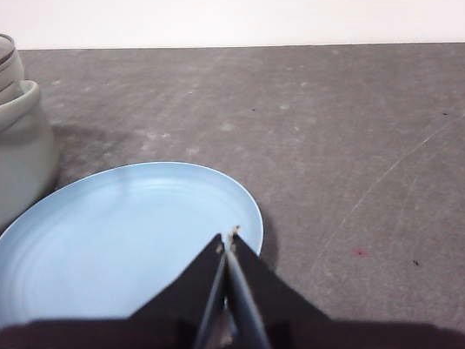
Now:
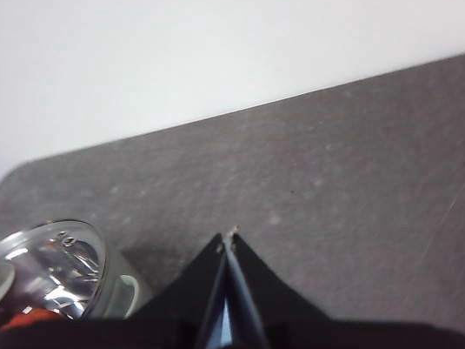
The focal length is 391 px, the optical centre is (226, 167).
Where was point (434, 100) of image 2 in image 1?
[422, 67]
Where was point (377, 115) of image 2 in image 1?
[362, 69]
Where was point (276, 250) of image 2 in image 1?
[220, 150]
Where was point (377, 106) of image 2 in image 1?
[363, 63]
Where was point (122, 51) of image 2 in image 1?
out of view
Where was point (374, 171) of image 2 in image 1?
[347, 106]
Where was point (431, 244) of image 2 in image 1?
[395, 166]
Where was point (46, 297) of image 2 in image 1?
out of view
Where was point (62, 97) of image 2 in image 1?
out of view
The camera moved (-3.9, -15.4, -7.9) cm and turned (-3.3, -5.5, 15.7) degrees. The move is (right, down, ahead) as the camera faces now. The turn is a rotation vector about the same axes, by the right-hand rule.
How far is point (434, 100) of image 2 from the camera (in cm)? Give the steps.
In image 1: (422, 67)
Lens distortion: small
Without the rotation = (422, 67) rotated by (3.3, 5.5, -15.7) degrees = (435, -22)
Disparity in y = -22 − 100 = -122 px
Pixels from centre = -22 − 167 = -189 px
Depth = (focal length × move down − pixels from centre × move ahead) / disparity = (391 × (-15.4) − (-189) × (-7.9)) / (-122) = (-6021.4 − 1493.1) / (-122) = -7514.5 / (-122) = 61.6 cm
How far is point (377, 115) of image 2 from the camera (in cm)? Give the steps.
In image 1: (362, 69)
Lens distortion: small
Without the rotation = (362, 69) rotated by (3.3, 5.5, -15.7) degrees = (371, 0)
Disparity in y = 0 − 115 = -115 px
Pixels from centre = 0 − 167 = -167 px
Depth = (focal length × move down − pixels from centre × move ahead) / disparity = (391 × (-15.4) − (-167) × (-7.9)) / (-115) = (-6021.4 − 1319.3) / (-115) = -7340.7 / (-115) = 63.8 cm
